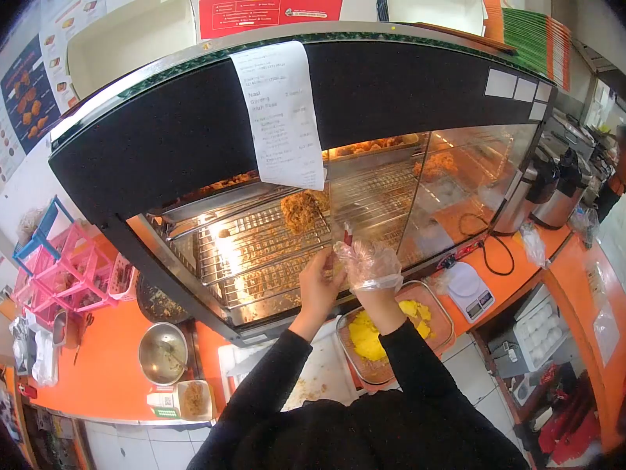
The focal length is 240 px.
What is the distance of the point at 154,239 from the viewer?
1.002 feet

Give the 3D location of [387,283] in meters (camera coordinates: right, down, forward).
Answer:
(0.112, 0.073, 0.347)

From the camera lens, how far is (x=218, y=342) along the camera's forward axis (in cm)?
67.7

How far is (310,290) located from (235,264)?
0.317 m

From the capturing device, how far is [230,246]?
66.6cm

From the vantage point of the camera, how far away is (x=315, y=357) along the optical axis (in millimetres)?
579

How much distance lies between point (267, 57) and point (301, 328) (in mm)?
388

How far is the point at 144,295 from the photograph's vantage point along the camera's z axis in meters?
0.686

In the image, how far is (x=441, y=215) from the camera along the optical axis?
2.594 ft

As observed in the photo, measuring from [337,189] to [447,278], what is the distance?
0.461 meters

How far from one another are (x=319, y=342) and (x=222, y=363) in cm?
28.4

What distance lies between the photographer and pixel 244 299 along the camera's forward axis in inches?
22.60

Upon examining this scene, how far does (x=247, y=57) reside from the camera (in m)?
0.137

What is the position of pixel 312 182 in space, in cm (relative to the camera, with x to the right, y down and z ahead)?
(0.0, -4.7, 21.1)

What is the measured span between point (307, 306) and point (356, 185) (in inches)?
20.43

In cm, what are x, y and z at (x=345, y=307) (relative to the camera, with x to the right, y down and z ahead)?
(9.0, 20.3, 64.5)

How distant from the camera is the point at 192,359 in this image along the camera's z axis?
1.925 ft
